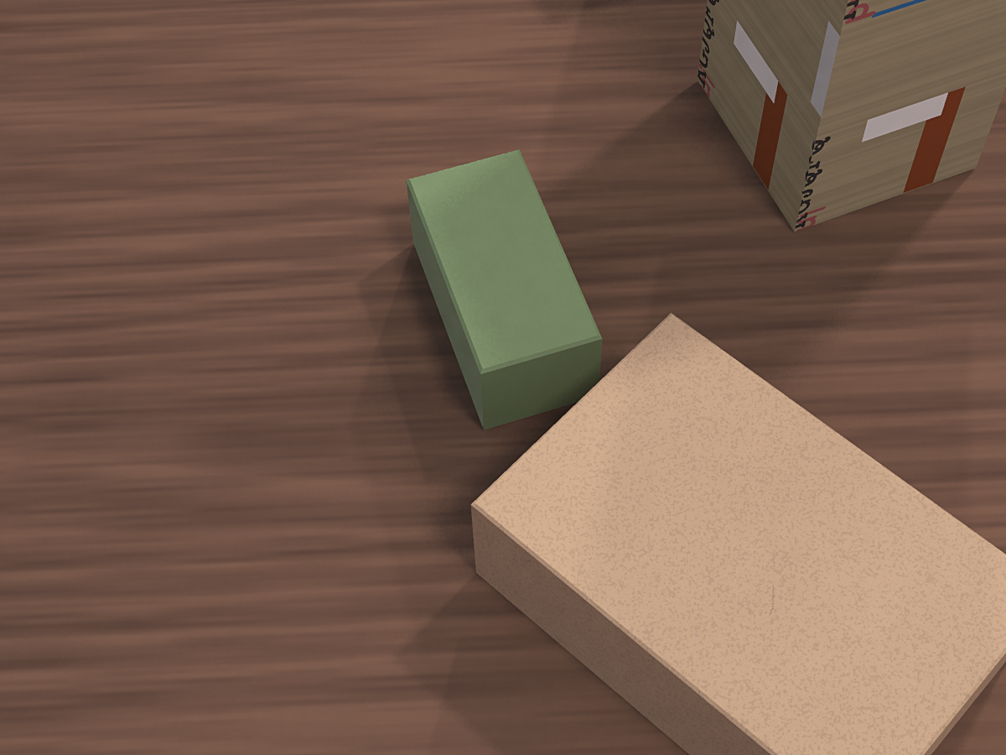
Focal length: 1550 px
Q1. Depth estimate for the spot at (474,443), please.
A1. 455 millimetres

Q2. Depth estimate for the block at (504,288), please.
A2. 443 millimetres

Q3. Depth estimate for the spot at (729,107), please.
A3. 508 millimetres

Q4. Depth estimate for the spot at (795,91), please.
A4. 456 millimetres

Q5. Depth estimate for the spot at (473,666), please.
A5. 419 millimetres

Q6. Depth estimate for the spot at (707,227), please.
A6. 495 millimetres

Q7. The spot at (105,258) — depth?
A7. 493 millimetres

Q8. How far is the spot at (942,554) from me, looking through this camera?
A8. 386 millimetres

